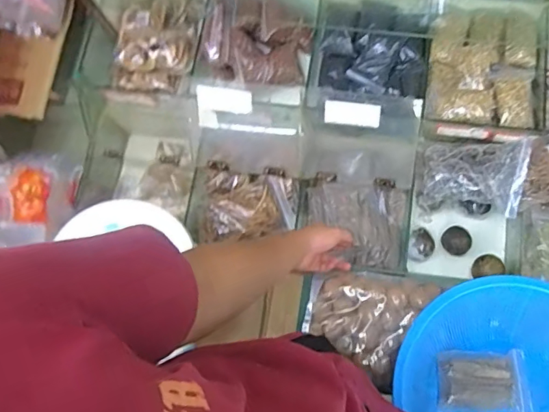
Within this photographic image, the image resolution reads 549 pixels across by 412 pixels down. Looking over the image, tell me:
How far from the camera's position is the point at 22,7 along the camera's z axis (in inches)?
34.07

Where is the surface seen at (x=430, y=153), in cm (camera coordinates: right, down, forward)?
(27.5, -9.2, 81.7)

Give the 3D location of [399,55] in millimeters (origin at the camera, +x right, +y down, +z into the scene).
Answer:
(229, -272, 861)

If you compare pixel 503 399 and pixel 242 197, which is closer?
pixel 503 399

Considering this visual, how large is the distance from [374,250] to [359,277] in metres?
0.079

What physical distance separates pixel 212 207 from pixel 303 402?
53.8 cm

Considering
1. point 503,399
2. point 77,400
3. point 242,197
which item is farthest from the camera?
point 242,197

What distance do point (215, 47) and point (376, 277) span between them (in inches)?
19.55

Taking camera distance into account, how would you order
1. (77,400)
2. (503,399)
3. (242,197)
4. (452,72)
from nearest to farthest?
(77,400)
(503,399)
(452,72)
(242,197)

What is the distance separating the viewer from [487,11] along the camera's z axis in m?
0.823

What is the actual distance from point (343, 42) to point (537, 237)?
495 mm

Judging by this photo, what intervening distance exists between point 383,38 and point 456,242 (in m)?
0.389

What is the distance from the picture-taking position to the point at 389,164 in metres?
0.872

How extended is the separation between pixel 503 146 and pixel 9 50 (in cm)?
85.2

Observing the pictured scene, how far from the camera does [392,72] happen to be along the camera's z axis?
870 mm

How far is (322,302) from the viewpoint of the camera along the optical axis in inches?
31.59

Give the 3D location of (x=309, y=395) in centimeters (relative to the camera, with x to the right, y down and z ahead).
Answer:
(3.2, 16.4, 41.6)

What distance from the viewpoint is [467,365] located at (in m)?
0.707

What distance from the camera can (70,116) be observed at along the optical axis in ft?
3.449

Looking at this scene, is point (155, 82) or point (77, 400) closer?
point (77, 400)

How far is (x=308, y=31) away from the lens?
0.926 metres

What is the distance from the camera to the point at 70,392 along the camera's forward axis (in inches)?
10.02
